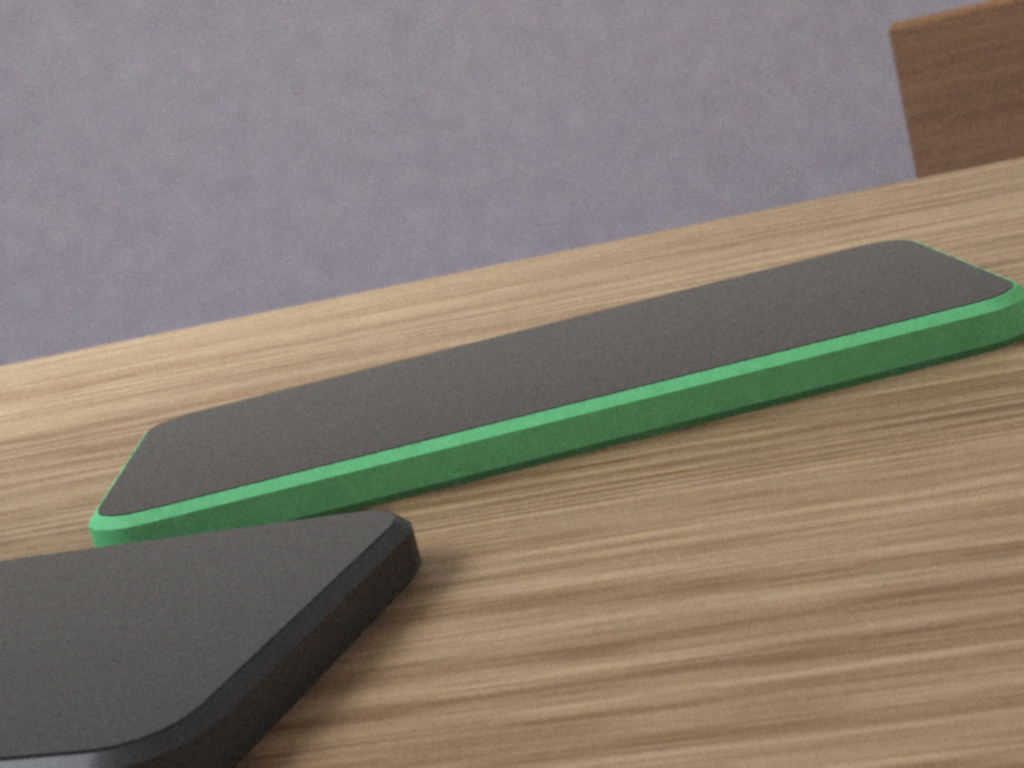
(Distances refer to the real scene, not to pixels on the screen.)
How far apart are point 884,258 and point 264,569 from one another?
0.15 metres

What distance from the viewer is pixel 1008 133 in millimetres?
2555

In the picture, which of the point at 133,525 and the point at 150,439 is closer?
the point at 133,525

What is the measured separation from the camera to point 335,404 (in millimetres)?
308

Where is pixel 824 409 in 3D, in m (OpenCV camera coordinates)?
(0.047, 0.004, 0.258)

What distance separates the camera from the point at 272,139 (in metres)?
3.78

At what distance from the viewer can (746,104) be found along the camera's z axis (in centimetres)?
421.6

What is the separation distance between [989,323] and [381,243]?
12.044 ft

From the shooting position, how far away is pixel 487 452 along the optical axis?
0.26 m

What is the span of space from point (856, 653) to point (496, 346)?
162 millimetres

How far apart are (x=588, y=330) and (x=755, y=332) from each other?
0.04 m

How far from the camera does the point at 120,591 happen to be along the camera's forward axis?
224mm

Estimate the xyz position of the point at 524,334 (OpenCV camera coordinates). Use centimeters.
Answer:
(0.2, -0.9, 32.9)

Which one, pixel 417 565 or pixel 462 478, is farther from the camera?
pixel 462 478

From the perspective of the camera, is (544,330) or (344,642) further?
(544,330)

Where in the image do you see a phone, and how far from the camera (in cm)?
(559, 390), 27.6 cm

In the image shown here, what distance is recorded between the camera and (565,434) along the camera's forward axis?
264 millimetres

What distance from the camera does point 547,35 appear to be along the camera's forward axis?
4.00 m
